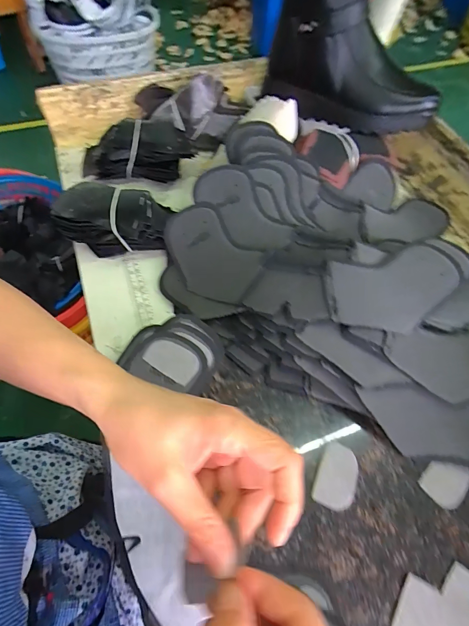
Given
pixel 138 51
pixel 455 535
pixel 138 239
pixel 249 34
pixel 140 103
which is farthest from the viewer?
pixel 249 34

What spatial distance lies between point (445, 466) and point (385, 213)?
0.341m

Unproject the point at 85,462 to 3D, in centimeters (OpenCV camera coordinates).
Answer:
(-19.1, 19.3, 40.5)

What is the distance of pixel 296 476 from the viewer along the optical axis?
177mm

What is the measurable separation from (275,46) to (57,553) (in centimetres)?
69.0

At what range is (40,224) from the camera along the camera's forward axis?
3.570 ft

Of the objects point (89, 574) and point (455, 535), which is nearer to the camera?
point (455, 535)

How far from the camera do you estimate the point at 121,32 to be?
1921 millimetres

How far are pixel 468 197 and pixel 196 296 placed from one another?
0.416 m

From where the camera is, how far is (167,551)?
24.5 cm

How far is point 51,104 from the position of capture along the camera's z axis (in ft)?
1.797

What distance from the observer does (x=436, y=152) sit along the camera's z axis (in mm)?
543

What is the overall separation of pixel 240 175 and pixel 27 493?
44.5cm

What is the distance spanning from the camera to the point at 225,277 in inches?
15.95

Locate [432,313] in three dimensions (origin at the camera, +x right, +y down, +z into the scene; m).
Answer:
(0.209, 0.004, 0.364)

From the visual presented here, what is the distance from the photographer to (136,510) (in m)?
0.259

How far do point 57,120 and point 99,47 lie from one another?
166.1cm

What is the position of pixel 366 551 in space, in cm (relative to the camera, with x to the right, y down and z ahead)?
(11.4, 20.8, 27.1)

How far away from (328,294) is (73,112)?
1.658ft

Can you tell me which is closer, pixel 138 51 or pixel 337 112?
pixel 337 112

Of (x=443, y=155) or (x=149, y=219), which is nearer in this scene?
(x=149, y=219)

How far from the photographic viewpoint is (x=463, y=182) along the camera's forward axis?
51.3cm

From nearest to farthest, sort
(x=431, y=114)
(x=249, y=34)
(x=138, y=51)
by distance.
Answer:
(x=431, y=114)
(x=138, y=51)
(x=249, y=34)
